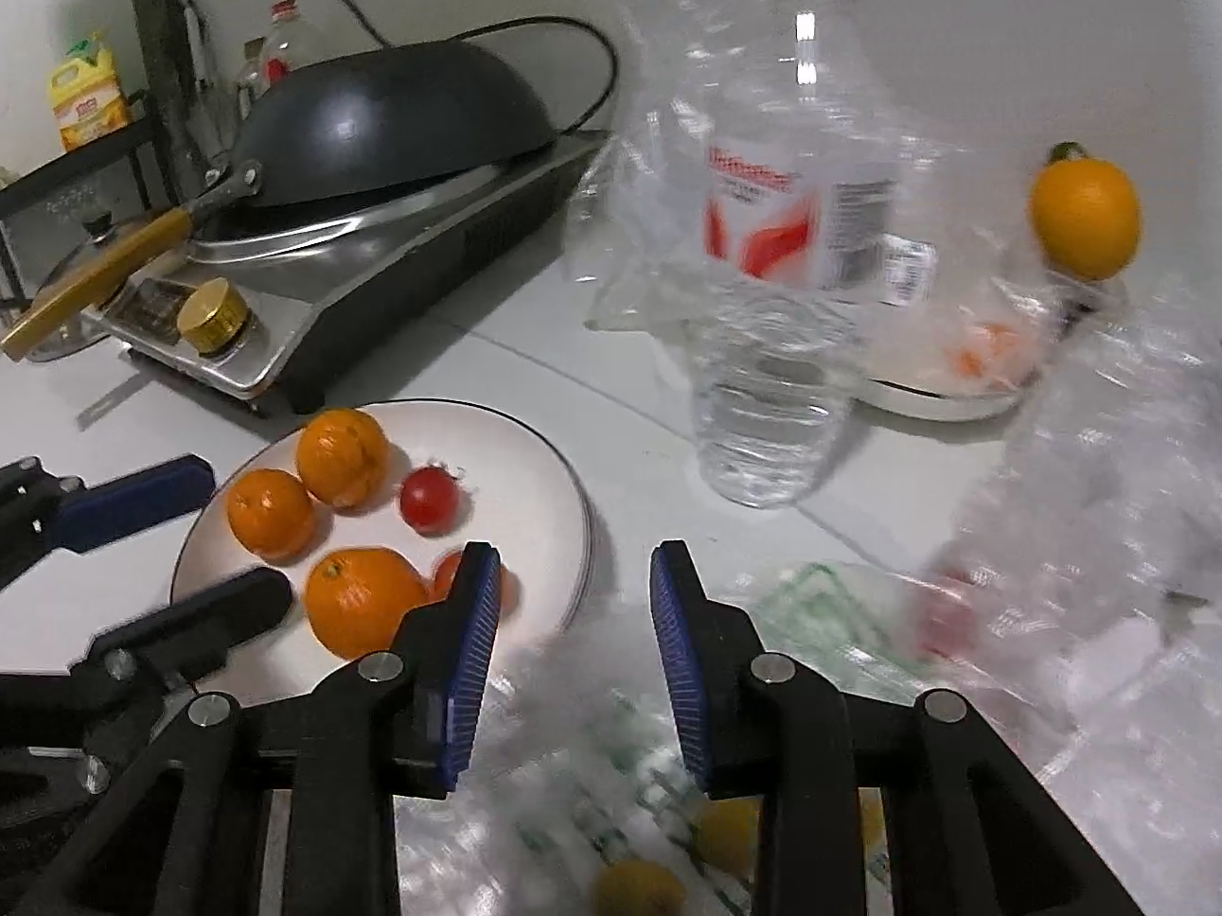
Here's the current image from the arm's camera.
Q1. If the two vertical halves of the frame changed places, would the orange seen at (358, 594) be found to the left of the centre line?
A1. no

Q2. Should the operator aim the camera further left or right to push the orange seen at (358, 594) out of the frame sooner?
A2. right

